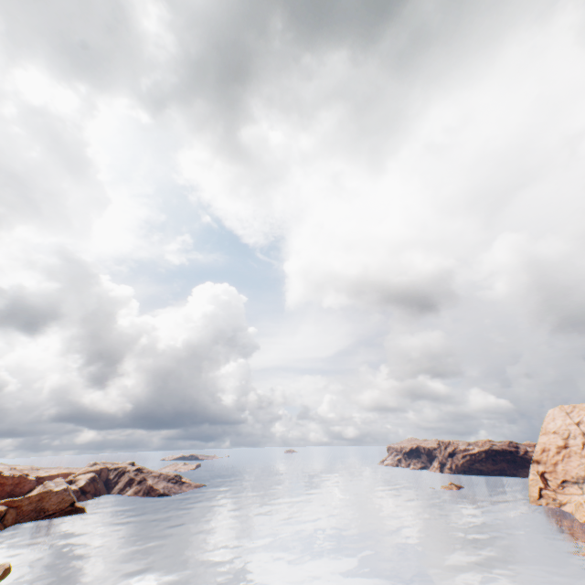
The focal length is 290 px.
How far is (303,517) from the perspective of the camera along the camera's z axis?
3130 inches

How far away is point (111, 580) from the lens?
156 feet

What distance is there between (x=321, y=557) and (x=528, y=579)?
108 ft

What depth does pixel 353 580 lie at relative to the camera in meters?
45.6

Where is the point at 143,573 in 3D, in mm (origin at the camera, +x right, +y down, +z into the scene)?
(-25168, 47626, 49562)

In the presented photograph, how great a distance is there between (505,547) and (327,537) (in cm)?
3474

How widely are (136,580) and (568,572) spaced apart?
6901 cm

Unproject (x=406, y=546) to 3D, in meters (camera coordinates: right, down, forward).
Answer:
(22.82, 50.87, 58.66)

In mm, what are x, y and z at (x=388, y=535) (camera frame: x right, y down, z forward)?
(21227, 53930, 65000)

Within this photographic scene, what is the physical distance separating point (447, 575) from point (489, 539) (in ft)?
74.2

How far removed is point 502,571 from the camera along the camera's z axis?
155 ft

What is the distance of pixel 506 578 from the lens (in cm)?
4528

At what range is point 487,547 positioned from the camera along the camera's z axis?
186 ft

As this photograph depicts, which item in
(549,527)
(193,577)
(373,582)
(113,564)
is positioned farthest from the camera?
(549,527)

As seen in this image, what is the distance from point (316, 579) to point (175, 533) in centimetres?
4093

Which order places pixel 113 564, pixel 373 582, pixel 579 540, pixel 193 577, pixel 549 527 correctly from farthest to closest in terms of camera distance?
1. pixel 549 527
2. pixel 579 540
3. pixel 113 564
4. pixel 193 577
5. pixel 373 582

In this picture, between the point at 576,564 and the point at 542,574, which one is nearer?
the point at 542,574

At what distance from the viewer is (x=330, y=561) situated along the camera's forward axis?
5244 cm

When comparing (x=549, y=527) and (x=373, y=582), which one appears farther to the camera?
(x=549, y=527)

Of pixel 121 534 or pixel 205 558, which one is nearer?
pixel 205 558

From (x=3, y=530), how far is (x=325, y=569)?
84745 mm

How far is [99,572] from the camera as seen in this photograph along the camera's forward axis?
50.4 metres

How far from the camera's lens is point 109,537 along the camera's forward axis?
67.6 m
